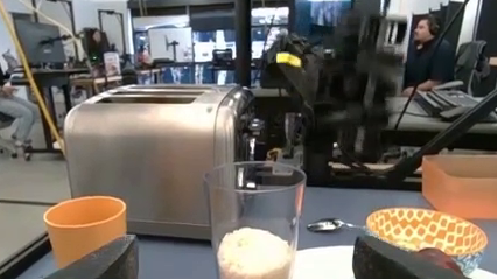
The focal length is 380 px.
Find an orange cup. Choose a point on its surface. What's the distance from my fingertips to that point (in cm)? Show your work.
Where the fingertips would meet: at (249, 260), depth ≈ 11.0 cm
Orange cup: at (77, 236), depth ≈ 34.7 cm
Forward = object depth - fingertip depth = 34.7 - 11.0 = 23.7 cm
Right of the fingertips ≈ -13.6 cm
Down from the fingertips ≈ 2.0 cm
Distance = √(forward² + right² + down²) = √(23.7² + (-13.6)² + 2.0²) = 27.4 cm
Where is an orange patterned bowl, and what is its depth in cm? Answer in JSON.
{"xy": [417, 229], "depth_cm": 47.9}
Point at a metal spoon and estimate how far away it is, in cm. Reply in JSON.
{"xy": [329, 224], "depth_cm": 57.5}
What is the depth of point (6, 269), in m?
0.44
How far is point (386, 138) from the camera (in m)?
1.02
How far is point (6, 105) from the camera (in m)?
4.14
